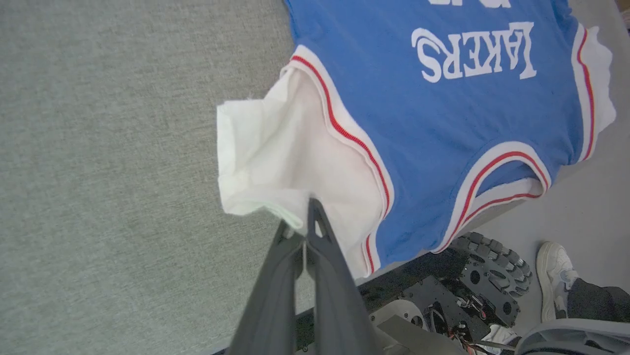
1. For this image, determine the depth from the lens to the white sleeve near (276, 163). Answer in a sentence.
The distance from the camera to the white sleeve near (276, 163) is 13.6 centimeters.
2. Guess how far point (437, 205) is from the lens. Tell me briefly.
Point (437, 205) appears at a camera distance of 19.8 centimeters.
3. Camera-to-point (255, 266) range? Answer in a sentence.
The estimated depth of point (255, 266) from the camera is 15.4 centimeters.
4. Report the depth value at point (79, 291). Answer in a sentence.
Relative to the camera, point (79, 291) sits at a depth of 12.3 centimeters.
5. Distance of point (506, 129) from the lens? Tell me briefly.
In camera coordinates, point (506, 129) has a depth of 22.3 centimeters.
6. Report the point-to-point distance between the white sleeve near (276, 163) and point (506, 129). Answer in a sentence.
The distance from the white sleeve near (276, 163) to point (506, 129) is 22.4 centimeters.
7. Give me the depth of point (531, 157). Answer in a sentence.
In this image, the depth of point (531, 157) is roughly 23.7 centimeters.
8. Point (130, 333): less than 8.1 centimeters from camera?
No.
